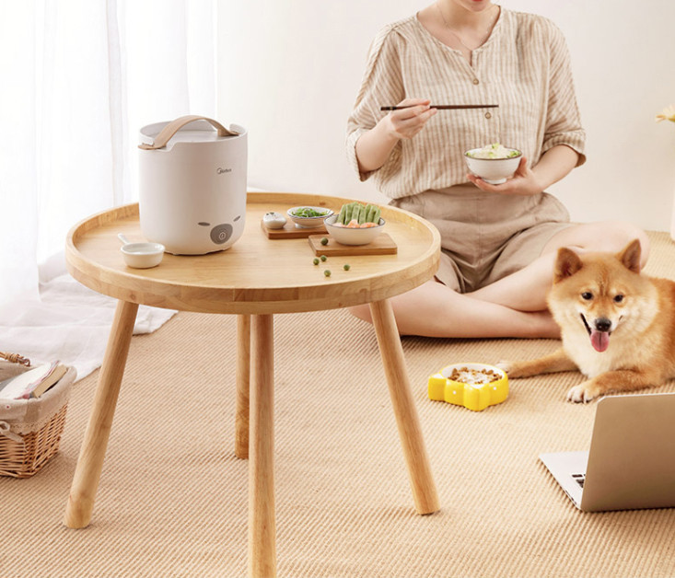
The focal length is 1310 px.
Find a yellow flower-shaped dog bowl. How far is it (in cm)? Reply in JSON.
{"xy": [470, 386], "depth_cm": 254.2}
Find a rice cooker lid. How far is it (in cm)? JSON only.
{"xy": [188, 133], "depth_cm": 204.1}
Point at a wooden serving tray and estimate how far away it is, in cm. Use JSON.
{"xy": [353, 249], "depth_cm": 203.9}
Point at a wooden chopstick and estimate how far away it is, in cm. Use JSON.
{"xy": [444, 107], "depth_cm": 268.2}
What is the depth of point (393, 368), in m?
2.095
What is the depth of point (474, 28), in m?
2.986
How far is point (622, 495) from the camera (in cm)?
216.8
